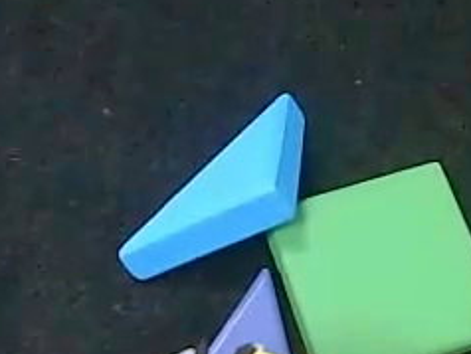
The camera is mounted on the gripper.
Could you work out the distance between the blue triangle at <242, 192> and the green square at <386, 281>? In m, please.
They're about 0.031 meters apart.

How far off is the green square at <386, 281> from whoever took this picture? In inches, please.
The depth is 6.4 inches.

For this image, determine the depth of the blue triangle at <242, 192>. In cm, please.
16.2 centimeters, roughly.

